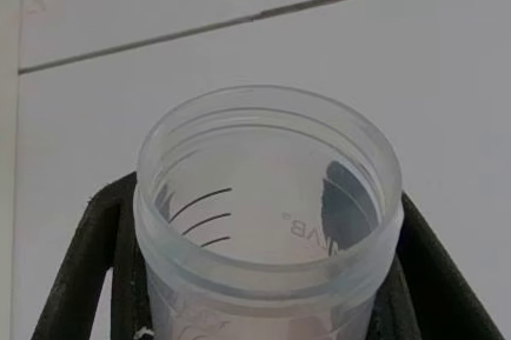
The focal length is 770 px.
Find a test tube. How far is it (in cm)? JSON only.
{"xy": [265, 315], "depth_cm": 9.3}
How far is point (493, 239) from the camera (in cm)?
34.9
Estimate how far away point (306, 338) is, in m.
0.10
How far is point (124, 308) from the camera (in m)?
0.10
